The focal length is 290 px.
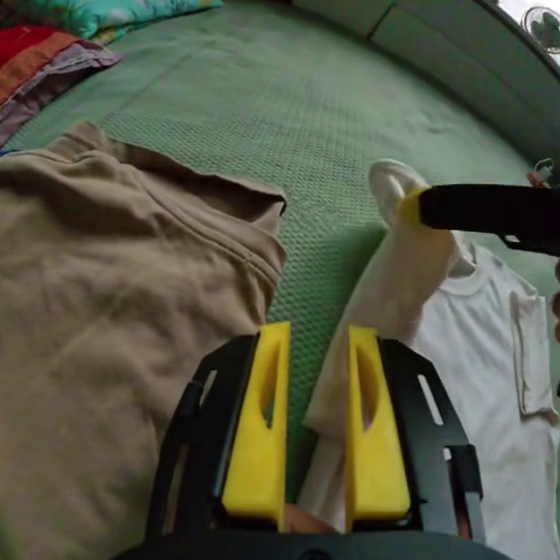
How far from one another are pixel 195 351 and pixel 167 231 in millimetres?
89

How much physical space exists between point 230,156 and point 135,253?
240 millimetres

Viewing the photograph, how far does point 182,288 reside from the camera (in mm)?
195

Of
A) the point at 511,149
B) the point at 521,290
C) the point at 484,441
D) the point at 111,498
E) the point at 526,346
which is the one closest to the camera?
the point at 111,498

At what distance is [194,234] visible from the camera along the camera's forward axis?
8.41 inches

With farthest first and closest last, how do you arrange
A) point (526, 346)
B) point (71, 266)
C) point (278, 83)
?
point (278, 83), point (526, 346), point (71, 266)

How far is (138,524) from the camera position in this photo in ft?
0.432

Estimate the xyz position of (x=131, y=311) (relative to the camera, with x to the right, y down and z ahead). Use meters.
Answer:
(-0.097, 0.016, 0.181)

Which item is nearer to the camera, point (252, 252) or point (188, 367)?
point (188, 367)

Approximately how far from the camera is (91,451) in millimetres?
140

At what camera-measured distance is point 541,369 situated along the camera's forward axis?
1.199ft

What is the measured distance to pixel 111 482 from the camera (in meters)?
0.136

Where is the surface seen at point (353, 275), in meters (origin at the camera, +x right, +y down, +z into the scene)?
(0.085, -0.006, 0.335)

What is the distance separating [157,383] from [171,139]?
1.126ft

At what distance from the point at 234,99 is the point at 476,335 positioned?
21.34 inches

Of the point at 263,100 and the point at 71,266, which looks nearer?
the point at 71,266

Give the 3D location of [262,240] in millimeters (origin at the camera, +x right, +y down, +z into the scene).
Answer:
(-14, -31, 229)

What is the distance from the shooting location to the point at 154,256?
20.0 cm

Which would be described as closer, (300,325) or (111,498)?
(111,498)

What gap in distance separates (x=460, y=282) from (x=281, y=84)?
50.5 centimetres

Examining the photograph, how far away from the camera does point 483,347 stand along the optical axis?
1.151 ft

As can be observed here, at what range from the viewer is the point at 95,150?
20.1cm

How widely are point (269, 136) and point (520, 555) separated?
755mm
